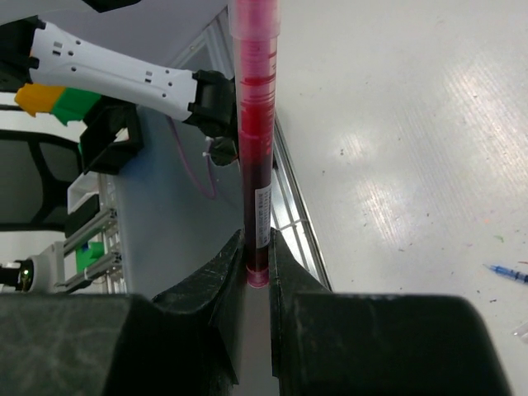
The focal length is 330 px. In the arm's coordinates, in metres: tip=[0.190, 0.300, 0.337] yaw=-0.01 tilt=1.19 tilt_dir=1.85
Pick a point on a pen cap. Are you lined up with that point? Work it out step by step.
Pen cap: pixel (253, 18)
Where the gripper would land if lowered vertically: (419, 258)
Error right in the picture ~ 0.057 m, ignoring height (the point only appears left of the landing spot because of the viewpoint)
Error up in the picture ~ 0.037 m
Picture right, in the arm's axes = (cos(yaw), sin(yaw)) = (cos(-0.01), sin(-0.01)) = (1.000, -0.010)
Picture up, in the arm's axes = (-sin(yaw), cos(yaw)) = (0.010, 1.000)
Move = error right * picture right + error up * picture up = 0.057 * (1.000, -0.010) + 0.037 * (0.010, 1.000) = (0.057, 0.036) m
Target = tip + move = (0.190, 0.300) + (0.057, 0.036) = (0.247, 0.336) m
Length of the move = sqrt(0.057**2 + 0.036**2) = 0.067 m
Lined up (within 0.02 m)? 0.067 >= 0.02, so no
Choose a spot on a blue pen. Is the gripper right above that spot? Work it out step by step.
Blue pen: pixel (512, 274)
Where the gripper would land if lowered vertically: (419, 258)
Error right in the picture ~ 0.092 m
Error up in the picture ~ -0.018 m
Picture right, in the arm's axes = (cos(yaw), sin(yaw)) = (cos(-0.01), sin(-0.01)) = (1.000, -0.010)
Picture up, in the arm's axes = (-sin(yaw), cos(yaw)) = (0.010, 1.000)
Move = error right * picture right + error up * picture up = 0.092 * (1.000, -0.010) + (-0.018) * (0.010, 1.000) = (0.092, -0.019) m
Target = tip + move = (0.190, 0.300) + (0.092, -0.019) = (0.282, 0.281) m
Length of the move = sqrt(0.092**2 + (-0.019)**2) = 0.094 m
Lined up (within 0.02 m)? 0.094 >= 0.02, so no
